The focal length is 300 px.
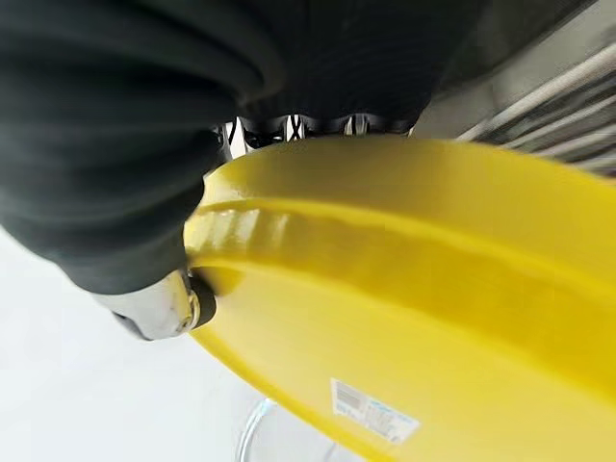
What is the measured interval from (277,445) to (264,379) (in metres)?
0.378

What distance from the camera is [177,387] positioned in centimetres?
48.7

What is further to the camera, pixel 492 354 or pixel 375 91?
pixel 375 91

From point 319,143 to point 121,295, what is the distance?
6.5 cm

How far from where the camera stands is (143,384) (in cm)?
48.2

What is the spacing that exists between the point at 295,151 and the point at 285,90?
0.015 m

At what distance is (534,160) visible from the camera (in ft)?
0.167

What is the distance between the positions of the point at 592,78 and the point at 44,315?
652 mm

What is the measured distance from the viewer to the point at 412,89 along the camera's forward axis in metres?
0.071

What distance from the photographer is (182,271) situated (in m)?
0.088

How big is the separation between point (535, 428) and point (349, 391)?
90mm

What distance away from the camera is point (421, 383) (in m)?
0.146

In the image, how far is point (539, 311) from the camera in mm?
49

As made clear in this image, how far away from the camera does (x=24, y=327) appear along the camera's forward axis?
1.505 feet

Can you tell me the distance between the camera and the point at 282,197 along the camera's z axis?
73mm

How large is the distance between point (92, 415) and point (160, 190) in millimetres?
582

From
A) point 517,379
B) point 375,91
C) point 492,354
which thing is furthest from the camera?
point 517,379

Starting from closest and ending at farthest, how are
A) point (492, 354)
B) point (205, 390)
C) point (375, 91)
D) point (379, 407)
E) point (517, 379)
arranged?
1. point (492, 354)
2. point (375, 91)
3. point (517, 379)
4. point (379, 407)
5. point (205, 390)

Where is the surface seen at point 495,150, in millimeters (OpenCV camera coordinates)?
(38, -18, 57)

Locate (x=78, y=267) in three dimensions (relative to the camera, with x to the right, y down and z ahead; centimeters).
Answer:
(-4.4, 0.4, 6.1)

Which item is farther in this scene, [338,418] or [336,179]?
[338,418]

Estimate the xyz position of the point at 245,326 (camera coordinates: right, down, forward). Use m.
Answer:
(-0.024, 0.039, 0.145)
